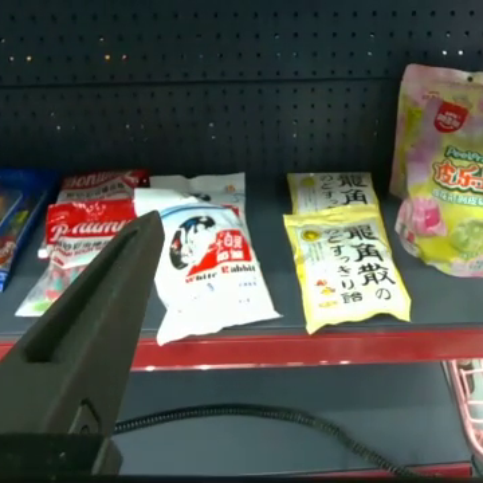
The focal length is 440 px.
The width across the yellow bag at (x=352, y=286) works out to 121 millimetres.
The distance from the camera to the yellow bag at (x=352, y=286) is 523 millimetres.
